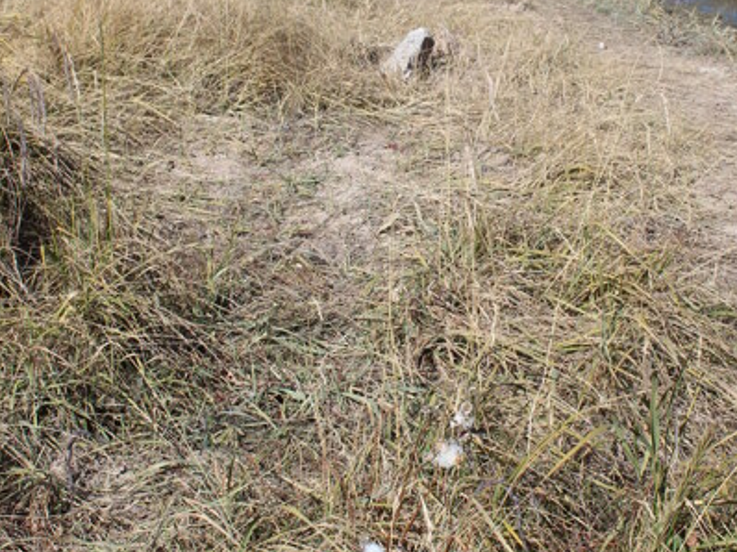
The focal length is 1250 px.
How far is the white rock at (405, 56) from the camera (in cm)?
431.2
